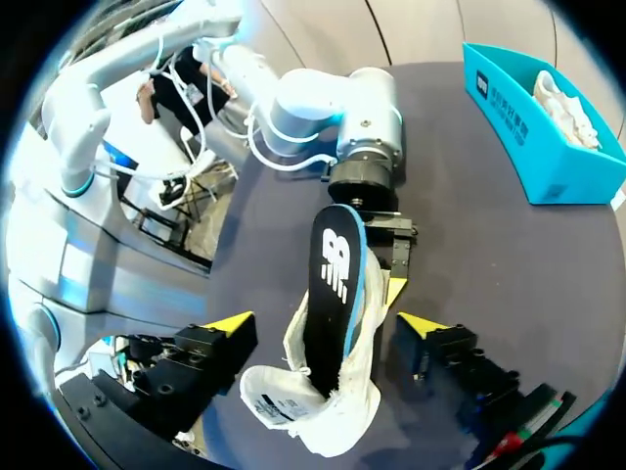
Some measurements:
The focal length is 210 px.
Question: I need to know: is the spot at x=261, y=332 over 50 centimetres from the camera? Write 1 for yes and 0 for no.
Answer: 0

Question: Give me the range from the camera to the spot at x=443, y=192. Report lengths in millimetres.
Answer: The camera is 279 millimetres from the spot at x=443, y=192.

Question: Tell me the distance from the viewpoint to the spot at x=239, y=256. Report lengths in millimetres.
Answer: About 402 millimetres.

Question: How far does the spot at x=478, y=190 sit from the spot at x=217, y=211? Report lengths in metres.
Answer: approx 2.116 metres

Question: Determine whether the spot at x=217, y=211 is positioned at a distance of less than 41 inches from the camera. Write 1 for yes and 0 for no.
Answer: 0

